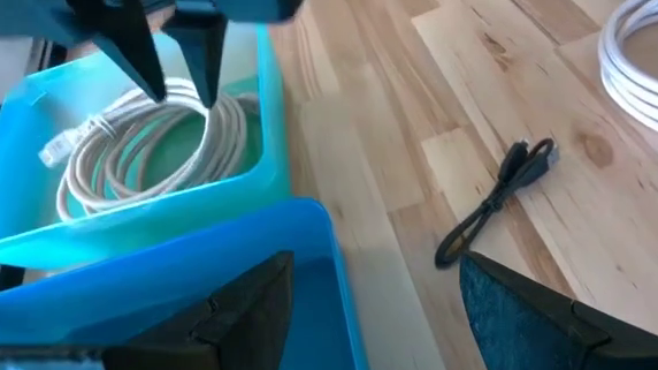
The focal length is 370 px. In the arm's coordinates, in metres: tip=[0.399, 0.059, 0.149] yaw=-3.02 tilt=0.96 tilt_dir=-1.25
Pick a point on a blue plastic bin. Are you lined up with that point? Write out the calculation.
Blue plastic bin: pixel (138, 286)
Spot straight below the gripper: (437, 365)
Gap right in the image ~ -0.193 m
Gap up in the image ~ 0.053 m
Image right, in the arm's axes = (cos(yaw), sin(yaw)) = (cos(-3.02), sin(-3.02)) = (-0.993, -0.121)
Image up, in the arm's axes = (-sin(yaw), cos(yaw)) = (0.121, -0.993)
Move = gap right * image right + gap up * image up = -0.193 * (-0.993, -0.121) + 0.053 * (0.121, -0.993) = (0.198, -0.029) m
Target = tip + move = (0.399, 0.059) + (0.198, -0.029) = (0.597, 0.030) m
Distance to move = sqrt(0.198**2 + (-0.029)**2) = 0.200 m
Lined up (within 0.02 m)? 0.200 >= 0.02, so no
